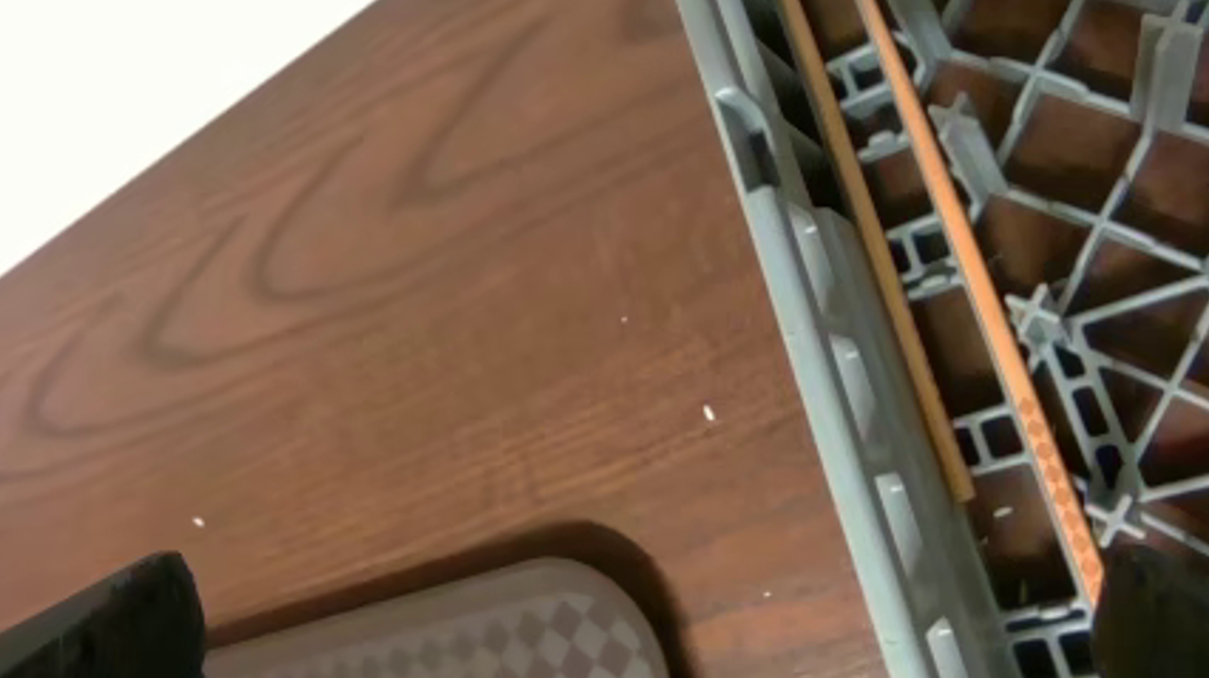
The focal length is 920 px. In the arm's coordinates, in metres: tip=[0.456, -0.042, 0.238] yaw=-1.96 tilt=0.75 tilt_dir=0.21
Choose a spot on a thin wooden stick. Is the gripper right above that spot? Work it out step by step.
Thin wooden stick: pixel (940, 435)
Where the gripper would land: (947, 516)
Offset right in the picture ≈ -0.005 m
Offset up in the picture ≈ 0.024 m
Picture right, in the arm's axes = (cos(yaw), sin(yaw)) = (cos(-1.96), sin(-1.96)) = (-0.379, -0.925)
Picture up, in the arm's axes = (-sin(yaw), cos(yaw)) = (0.925, -0.379)
Move = offset right · picture right + offset up · picture up = -0.005 · (-0.379, -0.925) + 0.024 · (0.925, -0.379) = (0.024, -0.004) m
Target = tip + move = (0.456, -0.042) + (0.024, -0.004) = (0.480, -0.046) m
Length of the move = √(0.024² + (-0.004)²) = 0.024 m
Lined up (within 0.02 m)? 0.024 ≥ 0.02, so no
